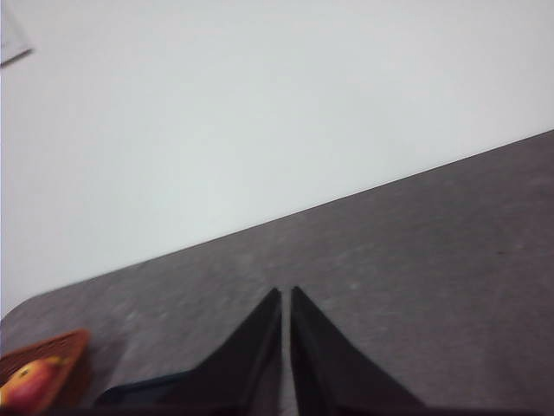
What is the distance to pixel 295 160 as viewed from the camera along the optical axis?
2.518ft

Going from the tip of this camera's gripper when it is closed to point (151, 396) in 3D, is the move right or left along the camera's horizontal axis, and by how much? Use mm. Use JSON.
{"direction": "left", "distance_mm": 169}

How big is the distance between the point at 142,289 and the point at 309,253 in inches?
13.68

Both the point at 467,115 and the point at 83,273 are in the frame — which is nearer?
the point at 467,115

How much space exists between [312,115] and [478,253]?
1.234 ft

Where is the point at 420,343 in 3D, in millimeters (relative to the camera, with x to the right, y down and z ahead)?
(145, 146, 419)

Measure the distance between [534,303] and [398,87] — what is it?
1.402 ft

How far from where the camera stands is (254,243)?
2.482ft

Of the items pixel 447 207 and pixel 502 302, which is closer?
pixel 502 302

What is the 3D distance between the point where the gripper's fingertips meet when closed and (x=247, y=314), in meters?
0.472

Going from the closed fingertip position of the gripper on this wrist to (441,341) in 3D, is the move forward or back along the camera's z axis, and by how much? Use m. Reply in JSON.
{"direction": "forward", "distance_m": 0.287}

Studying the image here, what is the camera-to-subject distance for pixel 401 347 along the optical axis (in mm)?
424

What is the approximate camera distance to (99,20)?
0.685 meters

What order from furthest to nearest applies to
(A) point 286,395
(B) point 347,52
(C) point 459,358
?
1. (B) point 347,52
2. (A) point 286,395
3. (C) point 459,358

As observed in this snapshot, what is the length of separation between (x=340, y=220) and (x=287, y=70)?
285 millimetres

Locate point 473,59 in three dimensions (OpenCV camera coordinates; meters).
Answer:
(0.322, -0.250, 0.666)

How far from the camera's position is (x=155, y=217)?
0.842 m

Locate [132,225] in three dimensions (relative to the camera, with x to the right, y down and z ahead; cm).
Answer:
(-32.9, 4.1, 85.3)

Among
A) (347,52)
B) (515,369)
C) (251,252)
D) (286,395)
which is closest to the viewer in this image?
(515,369)

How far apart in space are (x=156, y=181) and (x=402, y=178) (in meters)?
0.497

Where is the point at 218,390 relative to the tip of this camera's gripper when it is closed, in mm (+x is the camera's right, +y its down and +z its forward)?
(-13, 3, -53)

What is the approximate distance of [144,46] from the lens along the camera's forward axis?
0.698 meters

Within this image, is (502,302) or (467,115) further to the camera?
(467,115)

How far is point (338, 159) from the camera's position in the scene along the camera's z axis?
0.759 meters

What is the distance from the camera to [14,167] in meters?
0.806

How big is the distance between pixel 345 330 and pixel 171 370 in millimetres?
244

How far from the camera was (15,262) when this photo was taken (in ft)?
2.970
